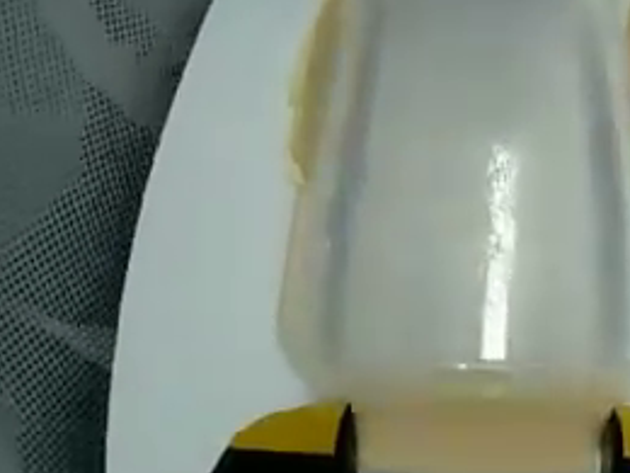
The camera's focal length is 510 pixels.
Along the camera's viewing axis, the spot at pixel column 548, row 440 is eleven centimetres out.
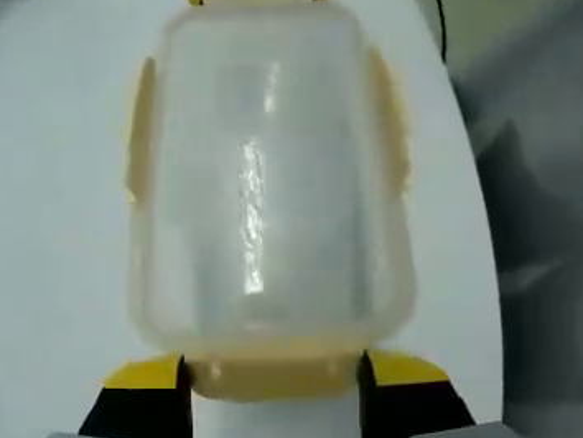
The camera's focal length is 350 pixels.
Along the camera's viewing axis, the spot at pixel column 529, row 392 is twenty-one centimetres out.
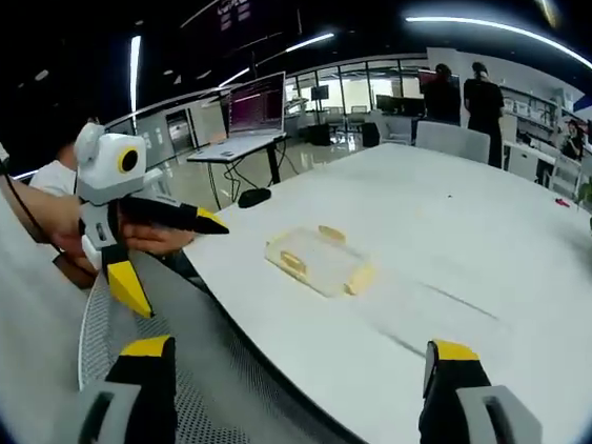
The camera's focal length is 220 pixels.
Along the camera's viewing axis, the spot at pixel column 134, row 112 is four hundred nine centimetres out.
